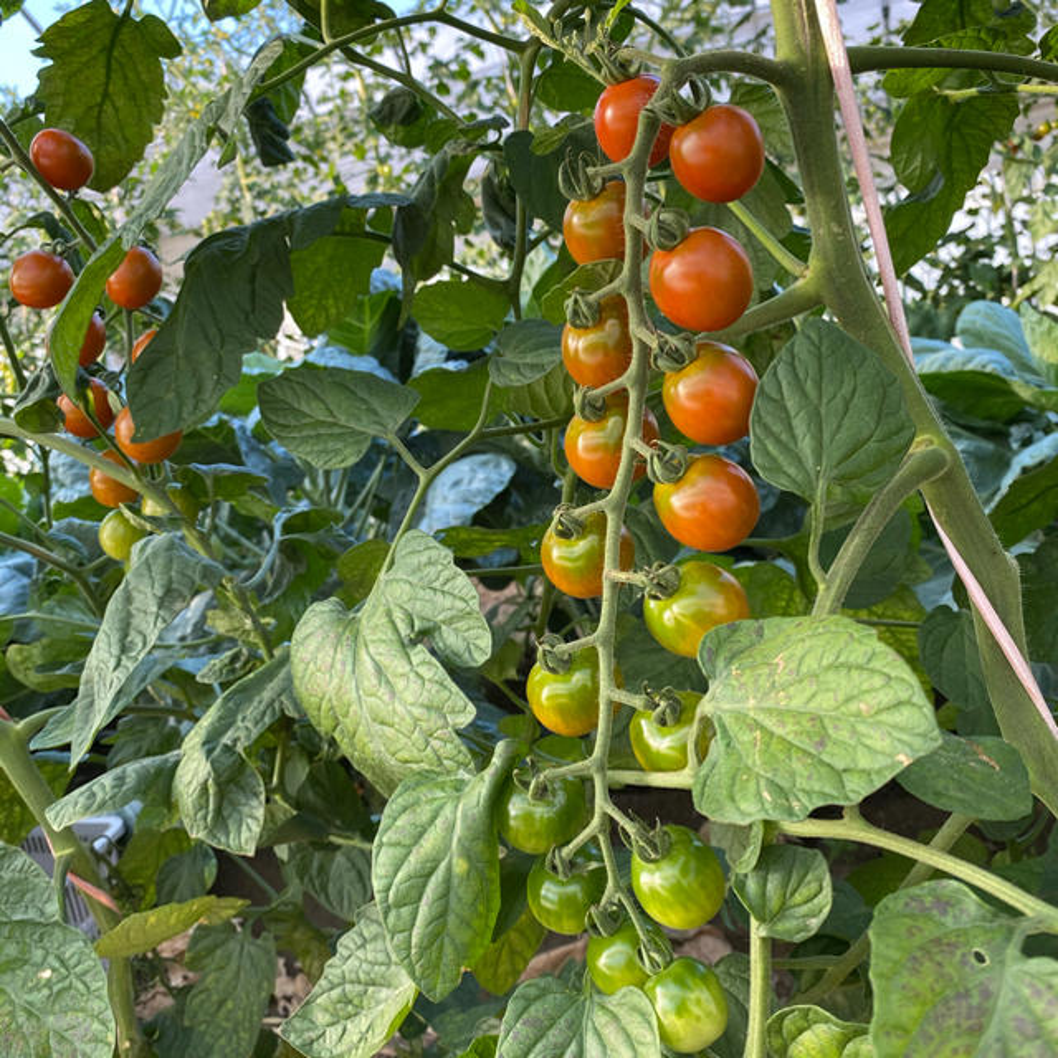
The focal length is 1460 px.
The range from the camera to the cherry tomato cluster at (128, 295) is 0.565 metres.
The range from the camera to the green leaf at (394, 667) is 0.450 metres.
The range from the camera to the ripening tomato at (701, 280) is 0.398 metres.
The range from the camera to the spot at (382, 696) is 0.452 metres.
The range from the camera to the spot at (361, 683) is 0.459 metres.
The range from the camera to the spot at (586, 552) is 0.416 metres.
